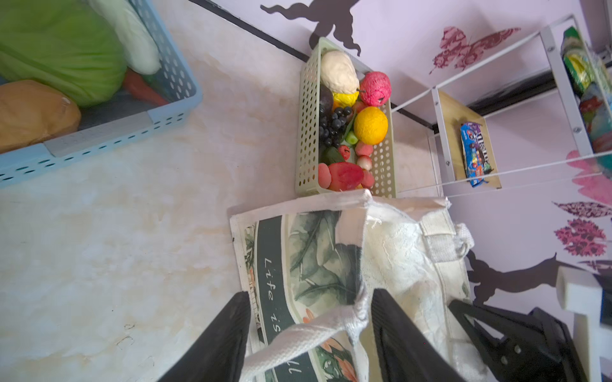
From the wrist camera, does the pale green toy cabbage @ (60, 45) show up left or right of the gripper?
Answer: My answer: left.
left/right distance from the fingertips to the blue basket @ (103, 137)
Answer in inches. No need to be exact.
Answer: Approximately 8 inches to the left.
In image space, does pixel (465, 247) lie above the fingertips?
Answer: Yes.
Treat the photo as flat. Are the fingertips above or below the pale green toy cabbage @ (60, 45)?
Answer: The fingertips appear below the pale green toy cabbage @ (60, 45) in the photo.
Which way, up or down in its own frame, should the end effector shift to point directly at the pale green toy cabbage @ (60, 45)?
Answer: It's up in the gripper's frame.
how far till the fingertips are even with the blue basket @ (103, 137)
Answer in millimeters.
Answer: The blue basket @ (103, 137): 138 millimeters.
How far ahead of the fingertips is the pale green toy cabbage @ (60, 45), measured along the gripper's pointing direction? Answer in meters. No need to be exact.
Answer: Looks like 0.15 meters.
